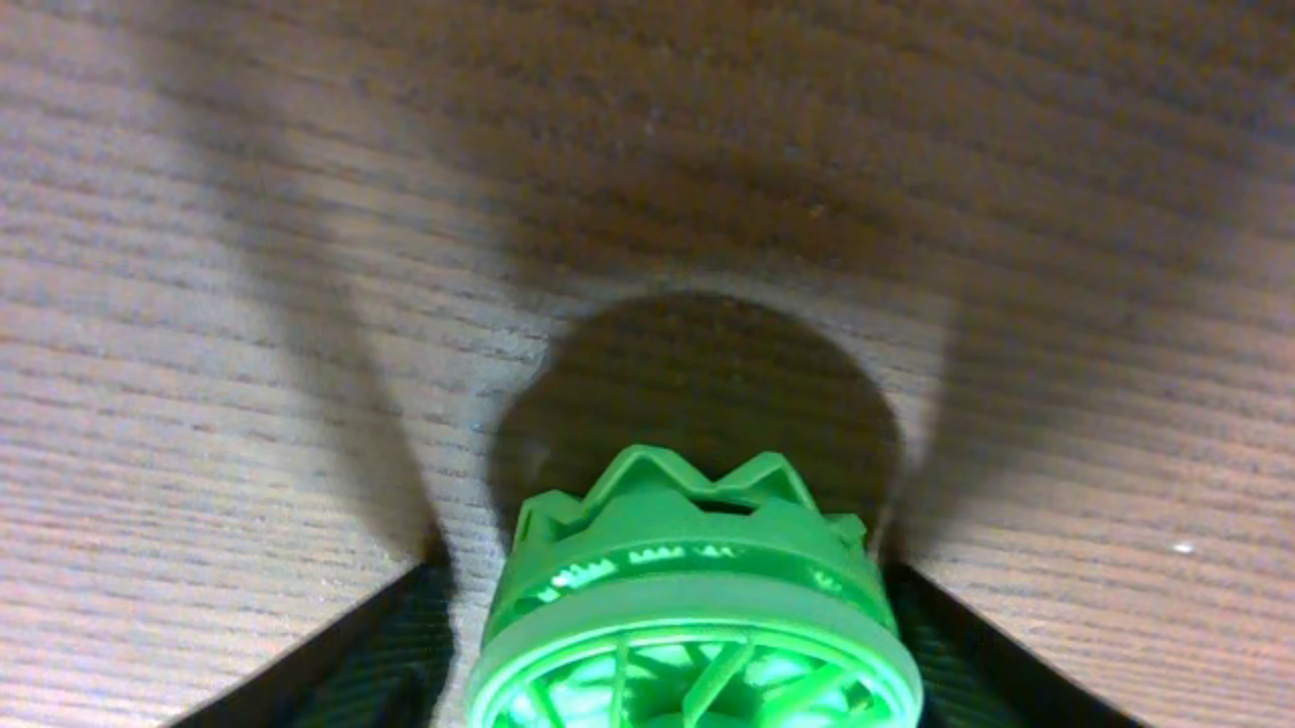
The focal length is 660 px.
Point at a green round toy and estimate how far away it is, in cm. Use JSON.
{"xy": [691, 613], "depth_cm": 6.3}
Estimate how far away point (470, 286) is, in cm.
6.7
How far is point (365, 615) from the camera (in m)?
0.08
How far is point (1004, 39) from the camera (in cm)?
5.3
